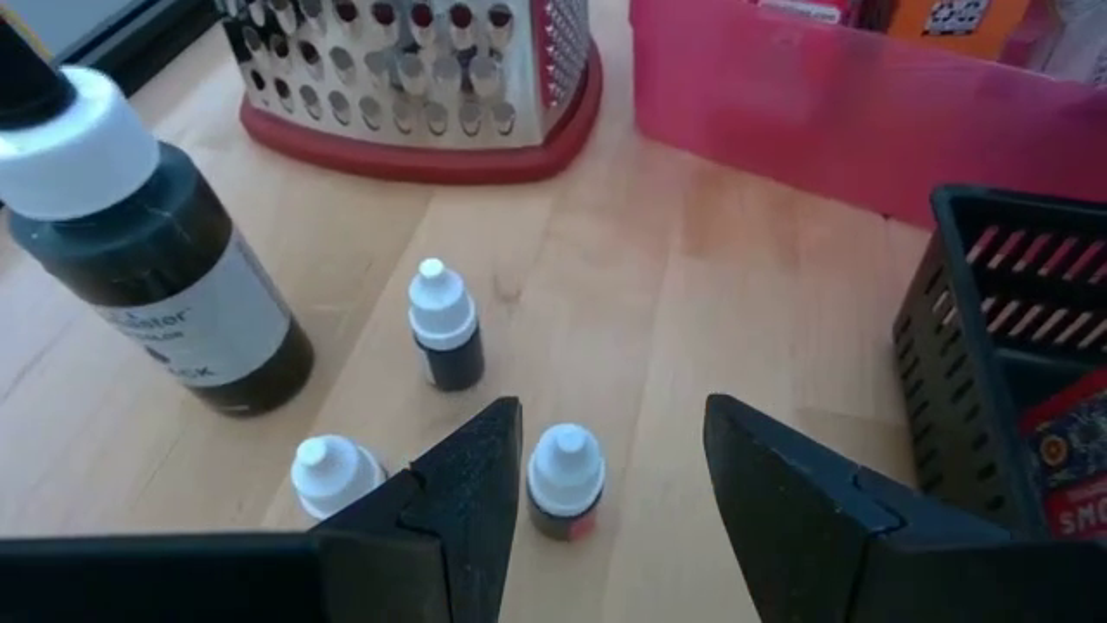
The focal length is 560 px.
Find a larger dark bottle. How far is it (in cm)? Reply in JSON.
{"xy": [121, 222], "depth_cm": 10.8}
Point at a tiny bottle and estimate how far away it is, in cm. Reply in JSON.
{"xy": [443, 310], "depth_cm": 14.3}
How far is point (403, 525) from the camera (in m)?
0.060
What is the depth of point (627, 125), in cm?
24.4
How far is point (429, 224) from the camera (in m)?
0.211
